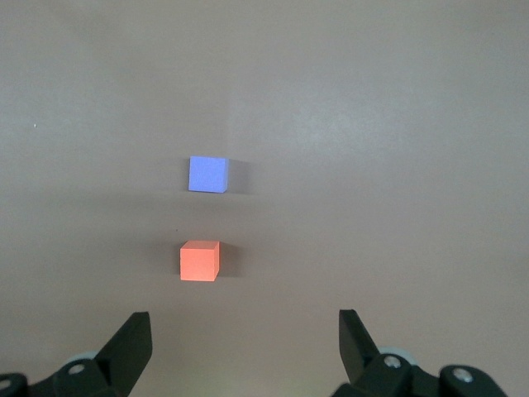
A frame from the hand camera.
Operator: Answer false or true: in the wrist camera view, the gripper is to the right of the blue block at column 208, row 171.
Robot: true
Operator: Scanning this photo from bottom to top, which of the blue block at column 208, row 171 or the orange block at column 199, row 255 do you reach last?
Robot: the blue block
